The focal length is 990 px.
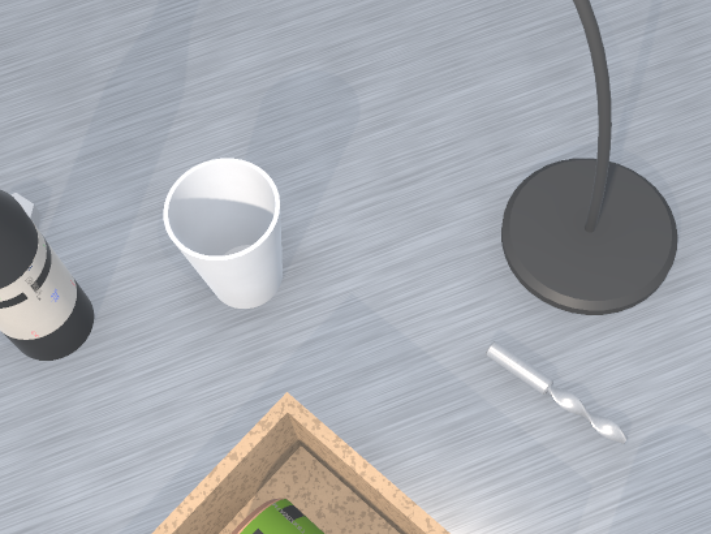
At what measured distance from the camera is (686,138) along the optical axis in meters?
0.749

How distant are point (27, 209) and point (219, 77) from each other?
7.24 inches

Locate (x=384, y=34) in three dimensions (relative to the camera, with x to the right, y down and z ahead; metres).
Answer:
(0.024, -0.189, 0.810)

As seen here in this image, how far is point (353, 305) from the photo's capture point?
70.5 cm

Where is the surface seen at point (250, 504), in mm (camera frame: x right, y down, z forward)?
(-68, 154, 643)

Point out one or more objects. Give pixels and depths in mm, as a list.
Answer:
- cup (228, 224): 703 mm

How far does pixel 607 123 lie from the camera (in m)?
0.587

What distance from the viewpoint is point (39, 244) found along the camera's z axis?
24.13 inches

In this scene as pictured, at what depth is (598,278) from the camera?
0.683 m

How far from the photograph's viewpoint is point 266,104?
0.787 meters

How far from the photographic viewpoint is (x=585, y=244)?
2.280 ft

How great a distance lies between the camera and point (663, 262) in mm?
685
